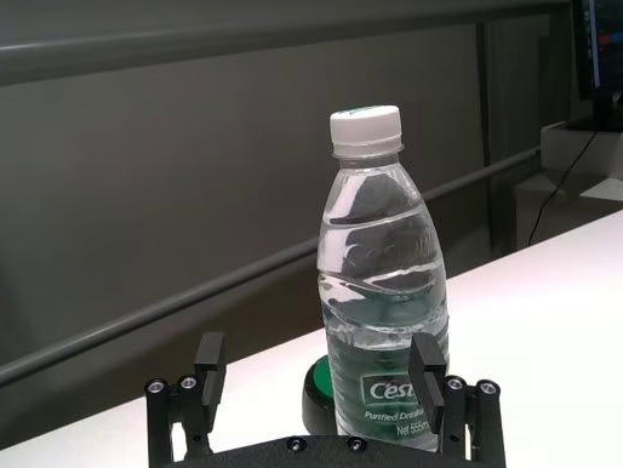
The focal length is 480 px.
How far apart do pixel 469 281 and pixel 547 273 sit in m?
0.083

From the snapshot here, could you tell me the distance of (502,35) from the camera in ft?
4.190

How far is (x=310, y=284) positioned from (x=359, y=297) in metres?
0.837

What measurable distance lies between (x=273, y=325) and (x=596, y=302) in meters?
0.678

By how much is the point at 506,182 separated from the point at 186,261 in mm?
965

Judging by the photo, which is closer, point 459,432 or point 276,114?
point 459,432

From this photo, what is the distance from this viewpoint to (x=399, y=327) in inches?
9.04

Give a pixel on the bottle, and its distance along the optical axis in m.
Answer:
[382,278], 0.222 m

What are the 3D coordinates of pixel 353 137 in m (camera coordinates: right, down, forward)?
(0.019, -0.044, 0.215)

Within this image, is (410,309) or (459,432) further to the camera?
(410,309)

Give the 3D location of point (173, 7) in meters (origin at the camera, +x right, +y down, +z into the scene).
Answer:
(-0.228, -0.374, 0.761)

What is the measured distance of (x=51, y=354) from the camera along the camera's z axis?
56.9 centimetres

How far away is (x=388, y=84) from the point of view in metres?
1.070

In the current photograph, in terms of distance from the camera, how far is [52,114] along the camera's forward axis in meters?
0.689

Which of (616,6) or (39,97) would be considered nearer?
(39,97)

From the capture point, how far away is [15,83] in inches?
19.23

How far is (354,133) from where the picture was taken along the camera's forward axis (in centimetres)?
21.5

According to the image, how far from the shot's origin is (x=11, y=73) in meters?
0.480
